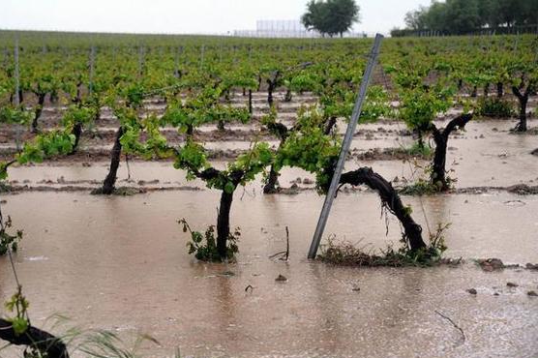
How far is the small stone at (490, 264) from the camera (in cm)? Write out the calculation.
Edges: (478, 266), (503, 263)
True span ≈ 26.5 cm
Span in pixels = √((503 - 478)² + (266 - 263)²) = 25 px
Focal length ≈ 770 px
Depth = focal length × true span / span in pixels = 770 × 26.5 / 25 = 816.2 cm
